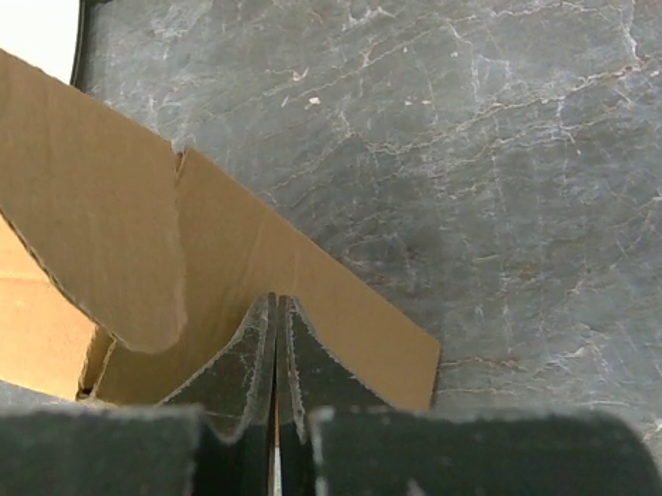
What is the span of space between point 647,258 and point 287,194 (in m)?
0.191

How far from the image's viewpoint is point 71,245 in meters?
0.101

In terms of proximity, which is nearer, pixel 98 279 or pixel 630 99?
pixel 98 279

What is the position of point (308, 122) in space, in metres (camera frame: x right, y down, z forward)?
(-0.014, -0.078, 0.341)

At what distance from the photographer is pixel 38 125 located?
0.099m

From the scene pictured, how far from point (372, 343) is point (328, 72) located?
0.620 feet

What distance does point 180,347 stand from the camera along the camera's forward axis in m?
0.131

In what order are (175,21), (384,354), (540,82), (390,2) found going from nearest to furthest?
(384,354) < (540,82) < (390,2) < (175,21)

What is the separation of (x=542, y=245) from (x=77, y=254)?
21.2 centimetres

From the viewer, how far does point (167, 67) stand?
426 mm

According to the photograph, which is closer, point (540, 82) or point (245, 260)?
point (245, 260)

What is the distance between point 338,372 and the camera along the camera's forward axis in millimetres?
94

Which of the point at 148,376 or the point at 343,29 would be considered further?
the point at 343,29

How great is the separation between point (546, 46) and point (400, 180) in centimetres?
9.5

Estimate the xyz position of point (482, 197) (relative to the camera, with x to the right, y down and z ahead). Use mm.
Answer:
(73, -25, 276)

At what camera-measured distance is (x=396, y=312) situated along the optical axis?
0.776ft

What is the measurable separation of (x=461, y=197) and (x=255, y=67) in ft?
0.584

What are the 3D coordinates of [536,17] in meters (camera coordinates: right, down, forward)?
(0.101, -0.114, 0.277)

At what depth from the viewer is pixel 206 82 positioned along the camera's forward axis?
398 mm

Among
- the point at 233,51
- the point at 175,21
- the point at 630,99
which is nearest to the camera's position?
the point at 630,99

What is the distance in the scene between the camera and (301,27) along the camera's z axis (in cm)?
35.8

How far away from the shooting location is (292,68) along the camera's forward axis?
35.6cm

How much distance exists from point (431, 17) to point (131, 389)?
0.873 feet
